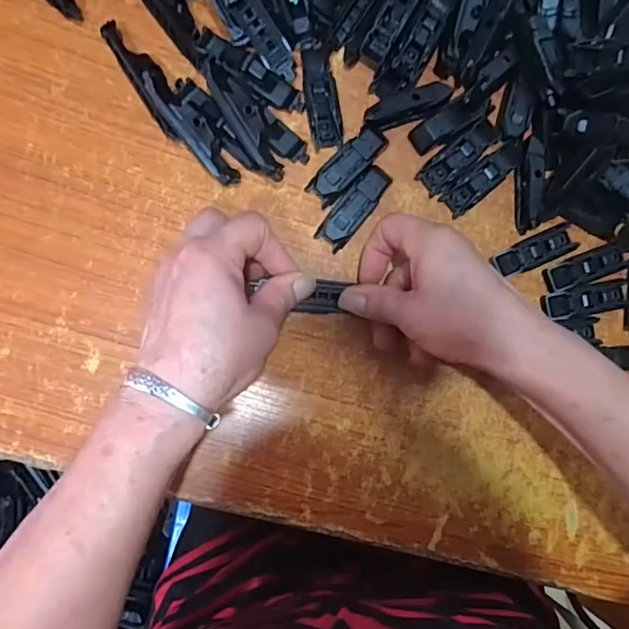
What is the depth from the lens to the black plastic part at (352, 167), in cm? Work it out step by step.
Edge pixels: (316, 196), (380, 132)
Actual size across the view: about 6.3 cm
Size in pixels = sqrt((380 - 316)^2 + (196 - 132)^2) = 91 px
Focal length: about 500 px
Distance from the camera = focal length * actual size / size in pixels = 500 * 6.3 / 91 = 34.6 cm
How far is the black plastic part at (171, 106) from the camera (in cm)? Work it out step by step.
Edge pixels: (100, 31), (237, 182)
Actual size across the view: about 13.3 cm
Size in pixels = sqrt((237 - 100)^2 + (182 - 31)^2) = 204 px
Distance from the camera = focal length * actual size / size in pixels = 500 * 13.3 / 204 = 32.6 cm
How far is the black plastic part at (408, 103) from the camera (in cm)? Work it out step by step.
Edge pixels: (363, 120), (453, 91)
Actual size across the view: about 6.5 cm
Size in pixels = sqrt((453 - 363)^2 + (120 - 91)^2) = 95 px
Distance from the camera = focal length * actual size / size in pixels = 500 * 6.5 / 95 = 34.2 cm
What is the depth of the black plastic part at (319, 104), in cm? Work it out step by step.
Edge pixels: (313, 46), (329, 148)
Actual size across the view: about 7.2 cm
Size in pixels = sqrt((329 - 313)^2 + (148 - 46)^2) = 103 px
Distance from the camera = focal length * actual size / size in pixels = 500 * 7.2 / 103 = 35.0 cm
